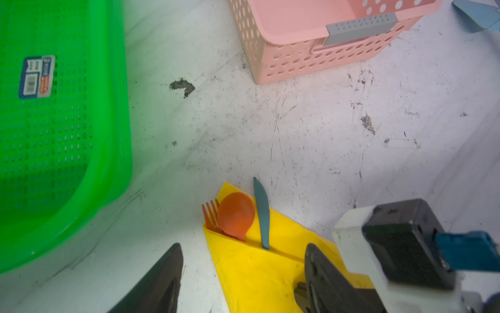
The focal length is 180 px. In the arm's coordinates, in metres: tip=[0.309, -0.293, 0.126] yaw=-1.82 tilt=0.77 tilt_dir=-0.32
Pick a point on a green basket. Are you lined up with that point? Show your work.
Green basket: at (116, 141)
Going straight down, the gripper lands at: (237, 234)
Gap right in the picture ~ -0.084 m
Gap up in the picture ~ 0.063 m
Picture right, in the arm's axes = (cos(yaw), sin(yaw)) = (cos(-1.82), sin(-1.82)) = (-0.247, -0.969)
Picture up, in the arm's axes = (-sin(yaw), cos(yaw)) = (0.969, -0.247)
Move = gap right * picture right + gap up * picture up = -0.084 * (-0.247, -0.969) + 0.063 * (0.969, -0.247) = (0.082, 0.066) m
New position = tip + move = (0.309, -0.293) + (0.082, 0.066) = (0.391, -0.227) m
Length of the move = sqrt(0.082**2 + 0.066**2) = 0.105 m
Lined up (within 0.02 m)? 0.105 >= 0.02, so no
